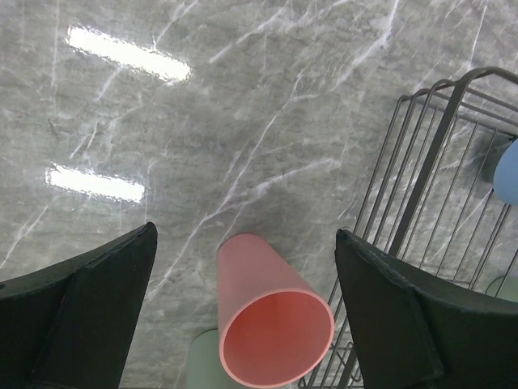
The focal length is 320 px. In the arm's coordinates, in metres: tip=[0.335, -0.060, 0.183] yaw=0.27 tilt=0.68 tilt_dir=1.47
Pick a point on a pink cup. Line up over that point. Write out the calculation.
Pink cup: at (276, 324)
Where the gripper would land: (204, 171)
Offset right in the picture ≈ 0.050 m
Offset up in the picture ≈ -0.127 m
Picture right, in the arm's axes = (cos(yaw), sin(yaw)) = (cos(0.27), sin(0.27)) = (0.964, 0.267)
Picture up, in the arm's axes = (-sin(yaw), cos(yaw)) = (-0.267, 0.964)
Move = offset right × picture right + offset up × picture up = 0.050 × (0.964, 0.267) + (-0.127) × (-0.267, 0.964) = (0.082, -0.109) m
Goal = tip + move = (0.335, -0.060) + (0.082, -0.109) = (0.417, -0.169) m
Length of the move = √(0.082² + (-0.109)²) = 0.136 m
Lined up already (within 0.02 m)? 0.136 ≥ 0.02, so no
